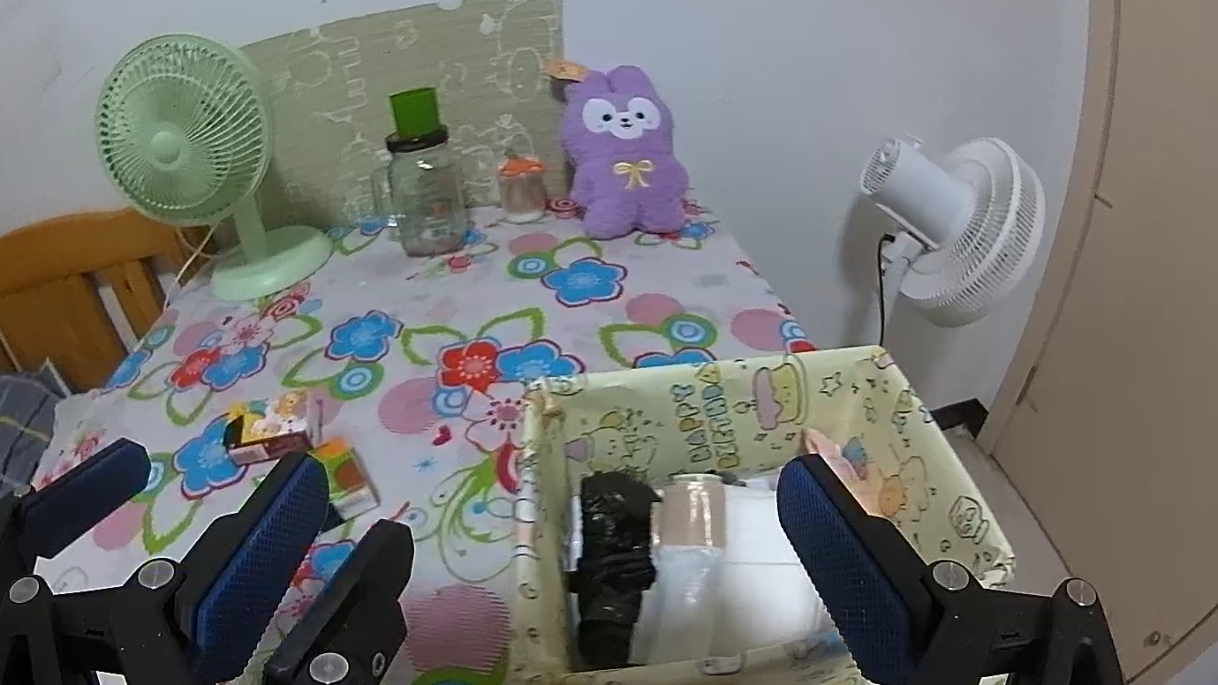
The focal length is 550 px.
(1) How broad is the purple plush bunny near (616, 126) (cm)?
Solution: Somewhere near 11.8 cm.
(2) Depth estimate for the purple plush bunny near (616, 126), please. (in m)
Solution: Looks like 0.599 m.
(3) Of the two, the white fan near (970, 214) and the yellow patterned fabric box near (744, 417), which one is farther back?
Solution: The more distant is the white fan.
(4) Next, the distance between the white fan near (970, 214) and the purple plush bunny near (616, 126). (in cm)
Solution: It's about 50.0 cm.
